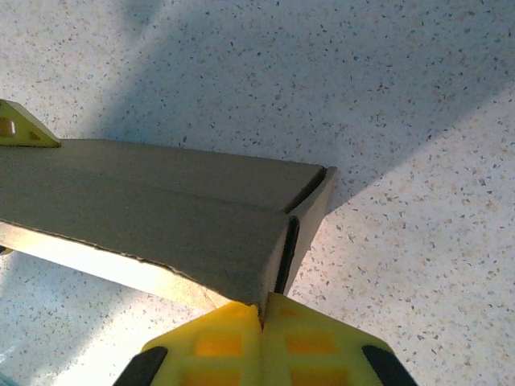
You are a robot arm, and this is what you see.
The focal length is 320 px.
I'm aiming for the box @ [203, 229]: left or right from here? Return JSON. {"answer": "left"}
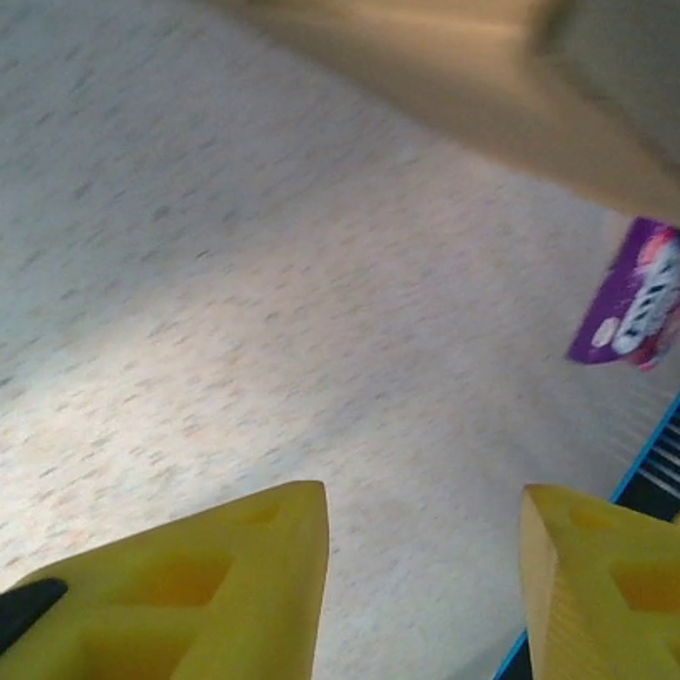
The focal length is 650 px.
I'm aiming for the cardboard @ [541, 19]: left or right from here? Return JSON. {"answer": "right"}
